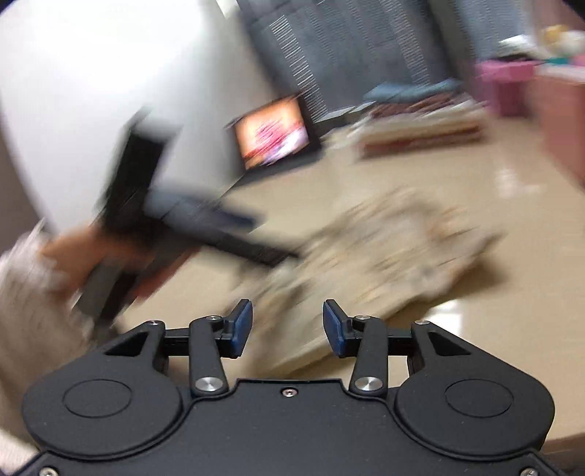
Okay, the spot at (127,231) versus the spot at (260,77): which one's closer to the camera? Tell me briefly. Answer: The spot at (127,231), by the look of it.
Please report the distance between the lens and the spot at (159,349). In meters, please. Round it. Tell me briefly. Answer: 0.07 meters or so.
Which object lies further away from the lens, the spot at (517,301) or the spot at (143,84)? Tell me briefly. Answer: The spot at (143,84) lies farther out.
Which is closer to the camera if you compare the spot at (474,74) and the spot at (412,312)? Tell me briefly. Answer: The spot at (412,312) is closest.
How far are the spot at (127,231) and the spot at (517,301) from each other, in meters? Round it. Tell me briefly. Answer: Just about 0.30 meters.
